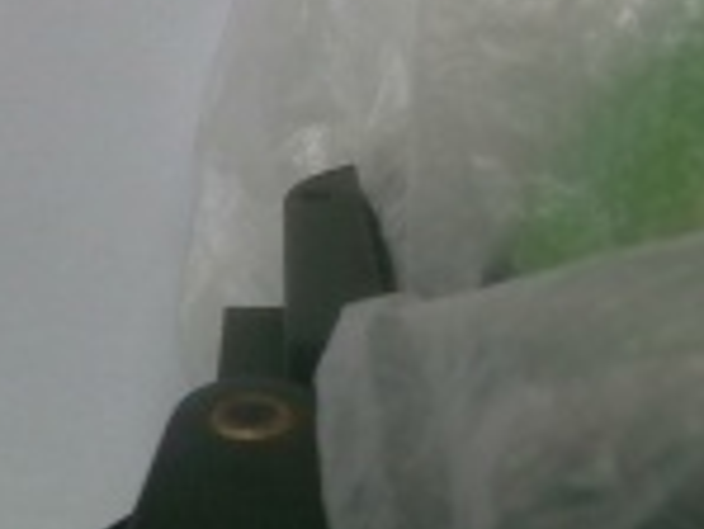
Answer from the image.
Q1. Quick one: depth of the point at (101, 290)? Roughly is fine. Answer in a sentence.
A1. Looking through the camera, the point at (101, 290) is about 0.15m away.

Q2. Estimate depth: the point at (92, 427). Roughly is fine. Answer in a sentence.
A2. The range from the camera to the point at (92, 427) is 0.14m.

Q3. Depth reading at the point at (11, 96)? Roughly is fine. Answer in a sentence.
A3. Seen from the camera, the point at (11, 96) lies at a depth of 0.15m.

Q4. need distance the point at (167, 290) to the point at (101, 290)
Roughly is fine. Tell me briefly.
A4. The point at (167, 290) and the point at (101, 290) are 0.01m apart.

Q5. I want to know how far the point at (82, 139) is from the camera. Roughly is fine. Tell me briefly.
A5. The point at (82, 139) sits 0.15m from the camera.

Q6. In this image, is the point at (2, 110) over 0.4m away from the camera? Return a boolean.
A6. False

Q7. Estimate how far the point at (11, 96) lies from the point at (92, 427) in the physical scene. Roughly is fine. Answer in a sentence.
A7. The point at (92, 427) and the point at (11, 96) sit about 0.05m from each other.

